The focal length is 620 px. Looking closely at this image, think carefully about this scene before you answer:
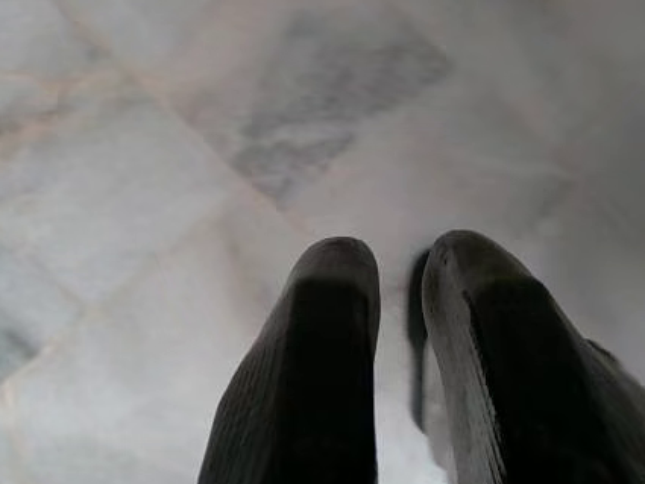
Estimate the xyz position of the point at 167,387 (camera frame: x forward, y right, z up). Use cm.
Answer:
(69.4, -17.1, -16.1)

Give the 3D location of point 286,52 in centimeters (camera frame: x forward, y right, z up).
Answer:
(67.7, -4.1, 21.3)

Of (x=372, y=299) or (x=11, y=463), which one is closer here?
(x=372, y=299)

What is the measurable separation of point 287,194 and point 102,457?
36.0 centimetres

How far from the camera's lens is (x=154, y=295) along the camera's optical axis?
696mm

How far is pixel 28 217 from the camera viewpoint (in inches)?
28.14

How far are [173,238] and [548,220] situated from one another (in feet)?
1.354

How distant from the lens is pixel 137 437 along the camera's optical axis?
0.699 metres

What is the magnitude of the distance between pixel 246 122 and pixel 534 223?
33.5cm

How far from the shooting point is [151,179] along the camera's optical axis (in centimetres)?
69.5

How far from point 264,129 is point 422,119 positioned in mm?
175

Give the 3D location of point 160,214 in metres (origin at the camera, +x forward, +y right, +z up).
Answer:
(0.694, -0.182, 0.032)

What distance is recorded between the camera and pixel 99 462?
70.4cm

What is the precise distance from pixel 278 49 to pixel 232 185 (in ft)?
0.530

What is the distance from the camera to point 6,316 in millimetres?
718

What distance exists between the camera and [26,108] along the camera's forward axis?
0.720m

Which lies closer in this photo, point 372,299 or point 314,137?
point 372,299

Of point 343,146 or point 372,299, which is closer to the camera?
point 372,299

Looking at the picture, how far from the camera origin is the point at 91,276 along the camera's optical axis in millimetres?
705

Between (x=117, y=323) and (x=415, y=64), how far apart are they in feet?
1.445

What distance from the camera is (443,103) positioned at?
65.6cm
